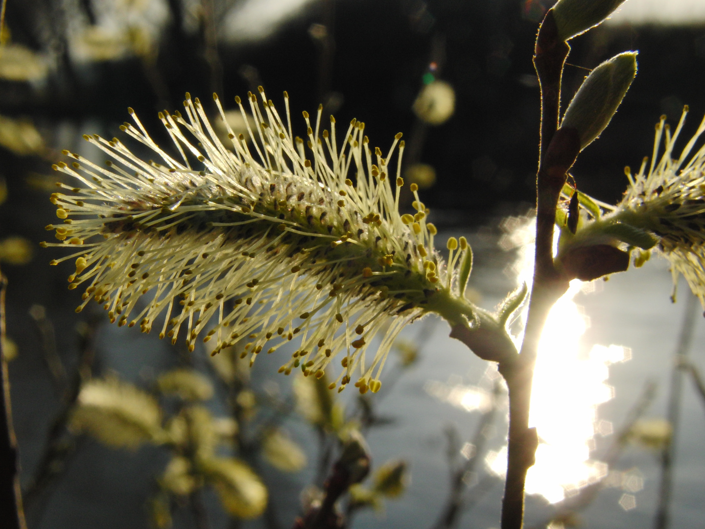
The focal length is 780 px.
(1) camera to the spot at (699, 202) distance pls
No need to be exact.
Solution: 80 millimeters
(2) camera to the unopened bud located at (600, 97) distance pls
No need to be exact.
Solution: 71 millimeters
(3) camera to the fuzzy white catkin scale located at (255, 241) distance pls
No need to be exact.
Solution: 83 millimeters
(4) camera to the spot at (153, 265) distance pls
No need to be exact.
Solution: 86 millimeters
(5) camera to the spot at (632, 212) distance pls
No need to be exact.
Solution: 83 millimeters
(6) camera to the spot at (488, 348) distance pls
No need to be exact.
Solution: 75 millimeters
